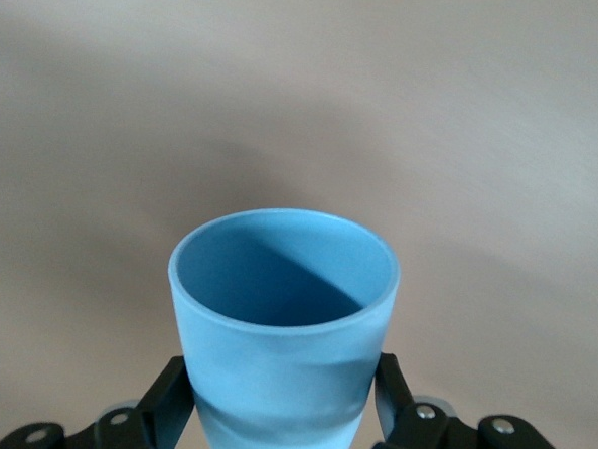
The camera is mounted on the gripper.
**which of the spot at (527, 207) and the cup @ (285, 334) does the camera see from farther away**
The spot at (527, 207), by depth.

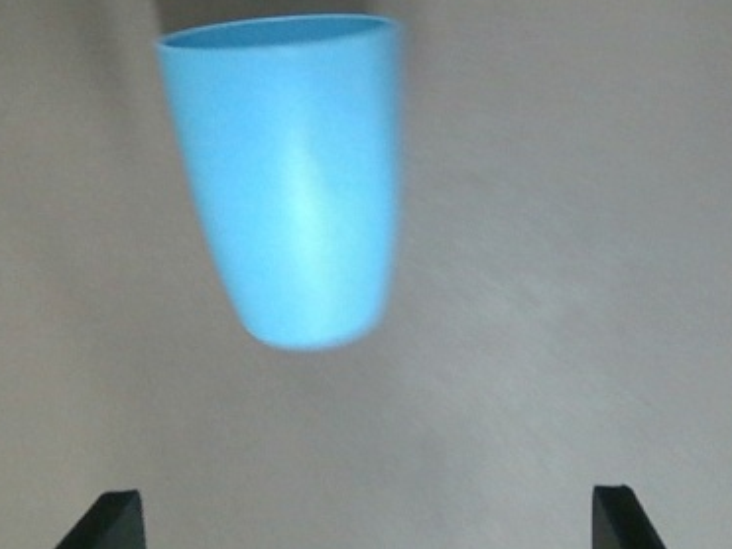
**which of the cup @ (290, 176) and the spot at (60, 75) does the camera see from farther away**
The spot at (60, 75), by depth.

